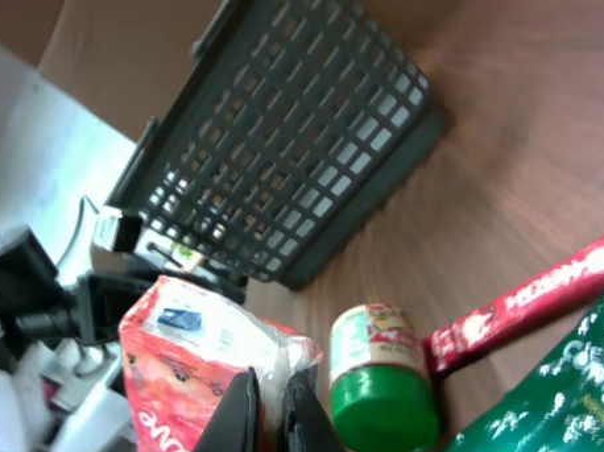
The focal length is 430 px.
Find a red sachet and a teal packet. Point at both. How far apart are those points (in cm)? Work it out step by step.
Red sachet: pixel (579, 278), depth ≈ 23.6 cm
Teal packet: pixel (596, 415), depth ≈ 18.7 cm
Difference across the image ≈ 6.2 cm
Depth difference = 23.6 − 18.7 = 4.9 cm
Distance = √(difference across the image² + depth difference²) = √(6.2² + 4.9²) = 7.9 cm
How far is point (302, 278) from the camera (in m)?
0.588
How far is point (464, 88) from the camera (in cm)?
51.9
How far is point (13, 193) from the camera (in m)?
2.462
